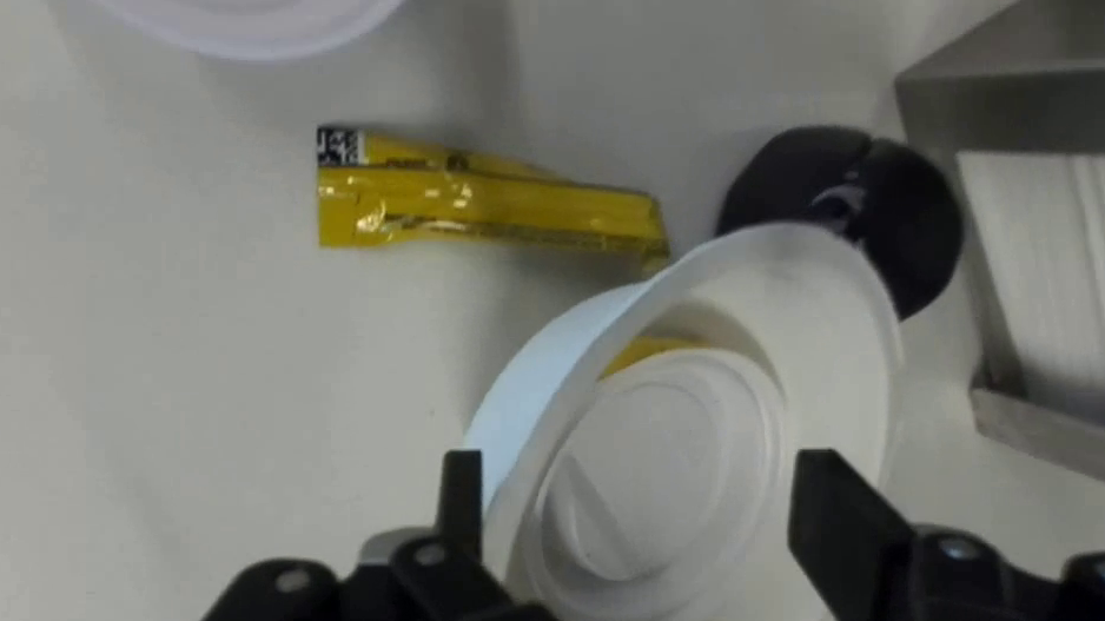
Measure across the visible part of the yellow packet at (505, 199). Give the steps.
Real size ≈ 9.2 cm
Opposite edges: (318, 186), (659, 210)
Size in the image = sqrt((659 - 318)^2 + (210 - 186)^2) = 342 px
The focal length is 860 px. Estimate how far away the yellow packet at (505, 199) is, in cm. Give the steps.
Distance from the camera = focal length * real size / size in the image = 860 * 9.2 / 342 = 23.1 cm
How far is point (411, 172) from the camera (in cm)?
22.6
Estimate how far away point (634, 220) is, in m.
0.235
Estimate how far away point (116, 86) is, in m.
0.204
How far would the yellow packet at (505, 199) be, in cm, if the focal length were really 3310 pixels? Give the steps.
Distance from the camera = focal length * real size / size in the image = 3310 * 9.2 / 342 = 89.0 cm
